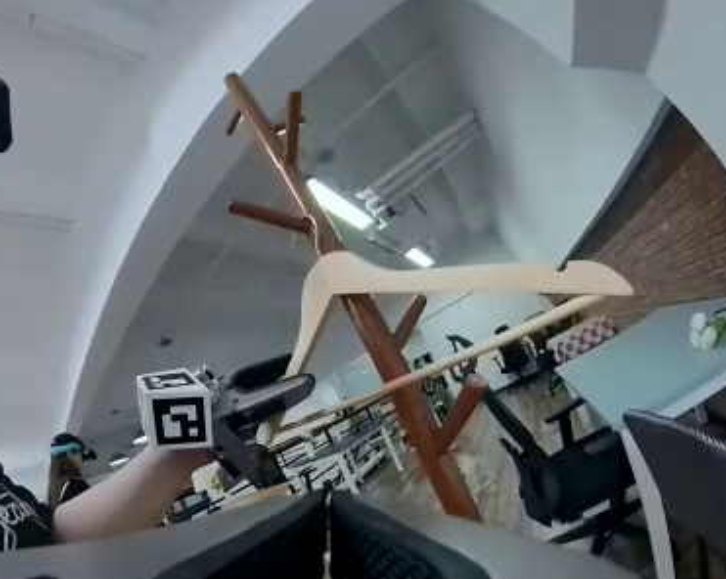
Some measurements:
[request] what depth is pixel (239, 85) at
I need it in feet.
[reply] 1.6
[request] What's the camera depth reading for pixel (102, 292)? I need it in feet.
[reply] 4.4
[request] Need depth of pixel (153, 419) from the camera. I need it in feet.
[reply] 0.7
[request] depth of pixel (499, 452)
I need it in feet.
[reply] 8.4
